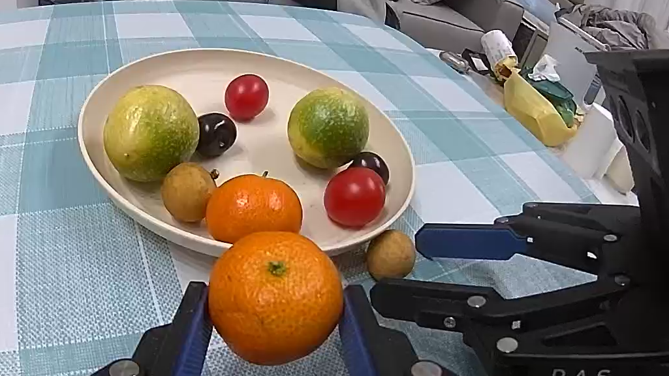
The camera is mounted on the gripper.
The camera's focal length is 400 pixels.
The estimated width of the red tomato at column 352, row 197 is 0.031 m.
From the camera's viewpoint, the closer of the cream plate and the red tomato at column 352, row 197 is the red tomato.
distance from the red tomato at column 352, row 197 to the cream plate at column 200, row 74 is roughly 0.158 m
